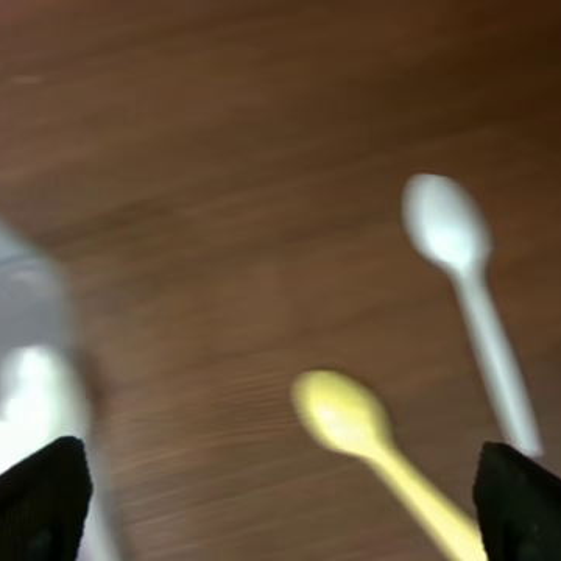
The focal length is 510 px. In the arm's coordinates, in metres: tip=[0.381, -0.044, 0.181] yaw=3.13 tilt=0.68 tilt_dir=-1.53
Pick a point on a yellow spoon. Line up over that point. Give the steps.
Yellow spoon: at (342, 413)
Spot straight below the gripper: (297, 428)
Gap right in the picture: about 0.025 m
Gap up in the picture: about 0.008 m
Picture right, in the arm's axes = (cos(yaw), sin(yaw)) = (cos(3.13), sin(3.13)) = (-1.000, 0.012)
Picture up, in the arm's axes = (-sin(yaw), cos(yaw)) = (-0.012, -1.000)
Move = gap right * picture right + gap up * picture up = 0.025 * (-1.000, 0.012) + 0.008 * (-0.012, -1.000) = (-0.025, -0.008) m
Target = tip + move = (0.381, -0.044) + (-0.025, -0.008) = (0.356, -0.052) m
Distance to move = sqrt((-0.025)^2 + (-0.008)^2) = 0.026 m
Lined up already (within 0.02 m)? 0.026 >= 0.02, so no
